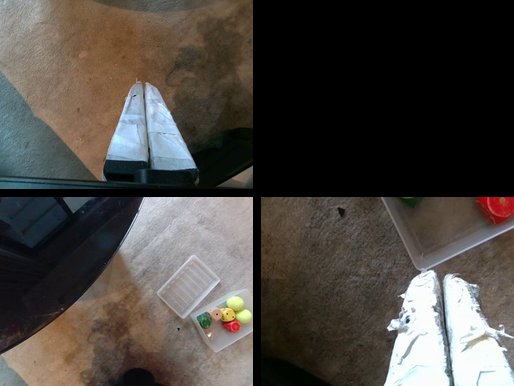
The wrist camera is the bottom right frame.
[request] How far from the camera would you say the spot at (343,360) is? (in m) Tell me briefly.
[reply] The depth is 0.553m.
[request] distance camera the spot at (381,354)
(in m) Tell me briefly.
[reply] That's 0.544m.
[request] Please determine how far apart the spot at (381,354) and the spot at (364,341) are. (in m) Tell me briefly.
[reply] It's about 0.039m.
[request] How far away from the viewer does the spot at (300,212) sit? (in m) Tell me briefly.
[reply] Its depth is about 0.508m.
